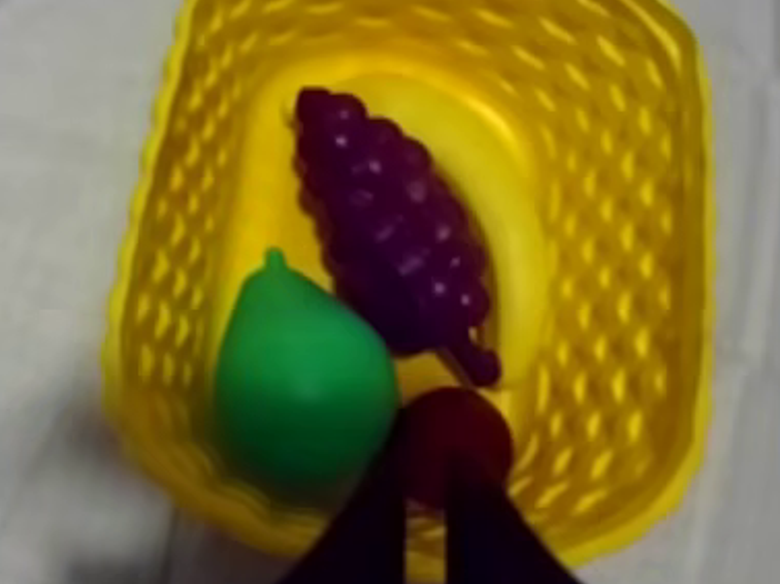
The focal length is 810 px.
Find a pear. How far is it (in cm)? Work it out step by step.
Pixel: (308, 399)
Edge pixels: (230, 463), (354, 314)
Size in the image = √((354 - 230)² + (463 - 314)²) = 194 px
True size ≈ 6.4 cm
Depth = focal length × true size / size in the image = 810 × 6.4 / 194 = 26.7 cm
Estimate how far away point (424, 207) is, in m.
0.272
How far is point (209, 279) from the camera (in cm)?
28.1
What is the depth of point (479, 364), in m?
0.295
